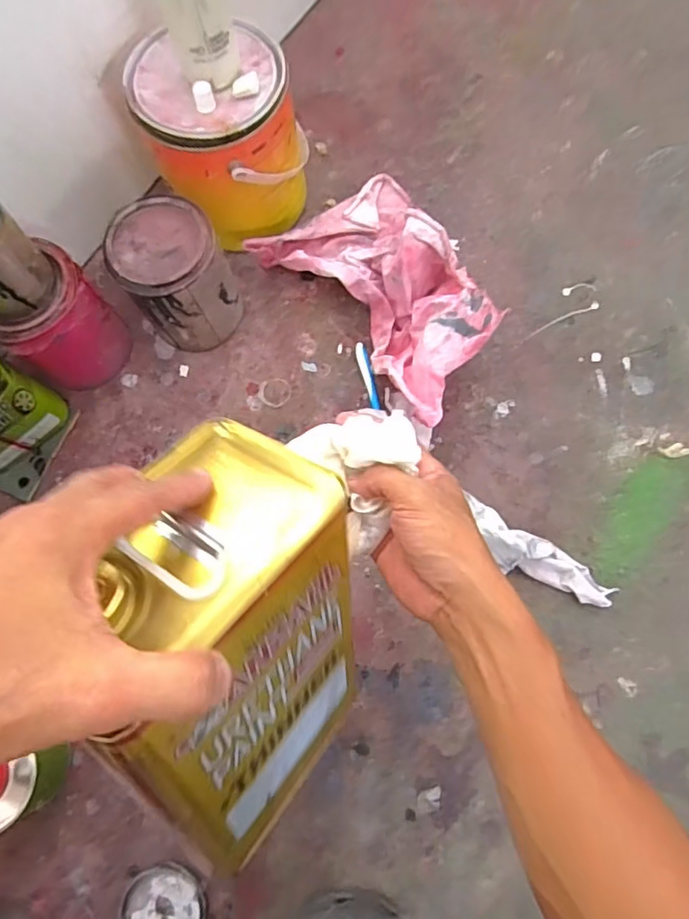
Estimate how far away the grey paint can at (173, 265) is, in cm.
61.7
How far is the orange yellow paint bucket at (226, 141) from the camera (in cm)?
63.2
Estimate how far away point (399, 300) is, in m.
0.583
